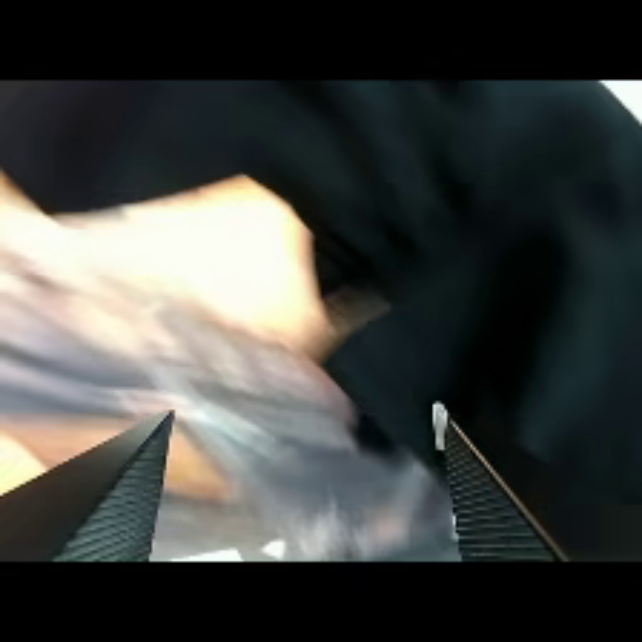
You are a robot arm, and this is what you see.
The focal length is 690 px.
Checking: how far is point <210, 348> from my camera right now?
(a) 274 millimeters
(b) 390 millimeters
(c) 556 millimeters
a
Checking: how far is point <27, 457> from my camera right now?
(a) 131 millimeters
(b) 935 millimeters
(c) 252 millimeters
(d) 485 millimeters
c
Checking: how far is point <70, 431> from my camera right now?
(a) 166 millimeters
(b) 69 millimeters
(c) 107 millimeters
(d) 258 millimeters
d
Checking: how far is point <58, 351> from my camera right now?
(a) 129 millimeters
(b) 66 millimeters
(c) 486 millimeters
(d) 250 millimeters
d
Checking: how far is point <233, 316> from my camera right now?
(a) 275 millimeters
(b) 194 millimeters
a
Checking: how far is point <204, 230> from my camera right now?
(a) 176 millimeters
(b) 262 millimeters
b
